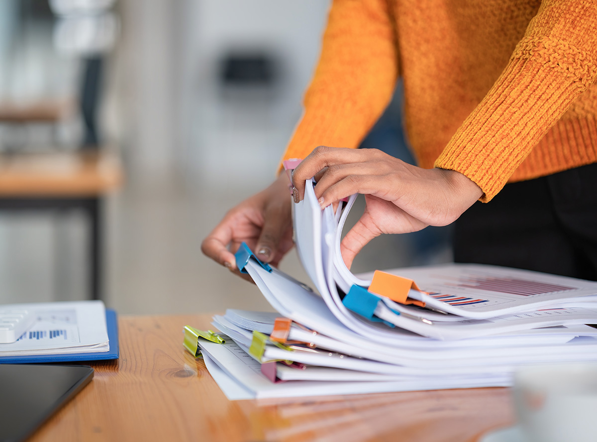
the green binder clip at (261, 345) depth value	63.6 centimeters
